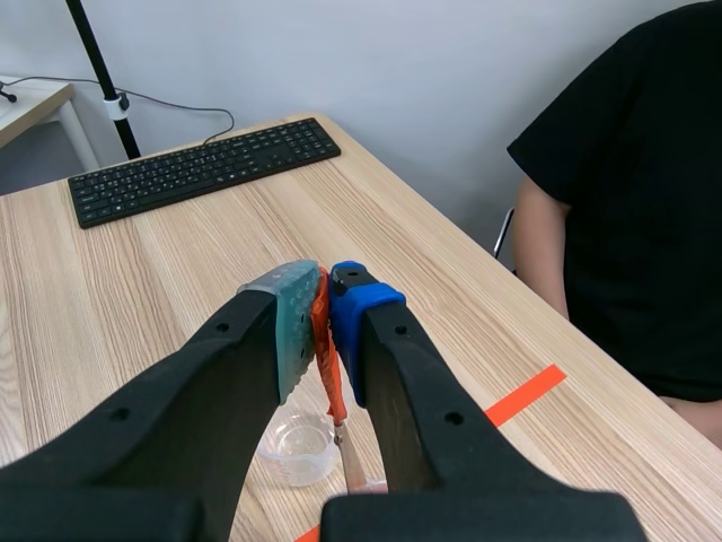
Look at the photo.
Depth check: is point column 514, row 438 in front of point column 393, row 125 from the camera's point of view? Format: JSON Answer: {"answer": true}
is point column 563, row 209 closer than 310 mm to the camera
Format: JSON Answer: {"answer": false}
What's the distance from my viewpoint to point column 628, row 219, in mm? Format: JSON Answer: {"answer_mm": 597}
